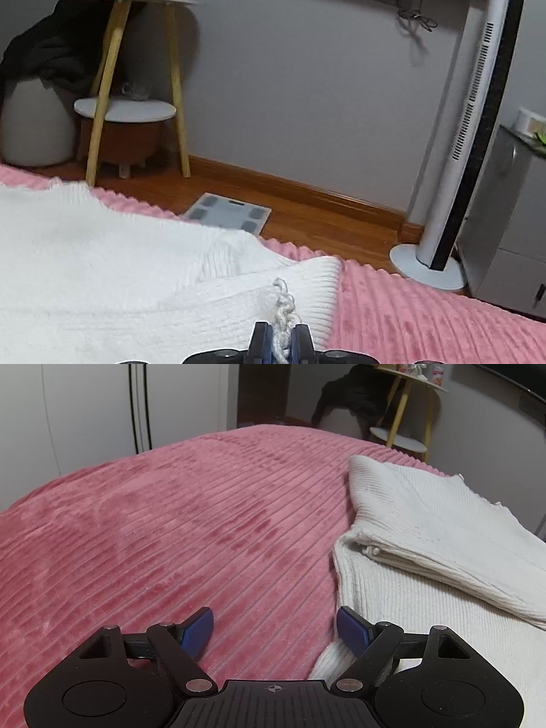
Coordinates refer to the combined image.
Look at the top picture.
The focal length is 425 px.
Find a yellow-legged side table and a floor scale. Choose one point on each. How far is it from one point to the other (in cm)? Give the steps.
Yellow-legged side table: at (121, 110), depth ≈ 140.4 cm
Floor scale: at (228, 213), depth ≈ 149.8 cm
Offset across the image ≈ 53.3 cm
Depth offset = 149.8 - 140.4 = 9.4 cm
Straight-line distance = √(offset across the image² + depth offset²) = √(53.3² + 9.4²) = 54.1 cm
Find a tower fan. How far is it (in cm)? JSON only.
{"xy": [468, 133], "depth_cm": 116.3}
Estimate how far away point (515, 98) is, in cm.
124.0
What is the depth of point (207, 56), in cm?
156.8
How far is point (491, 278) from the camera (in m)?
1.142
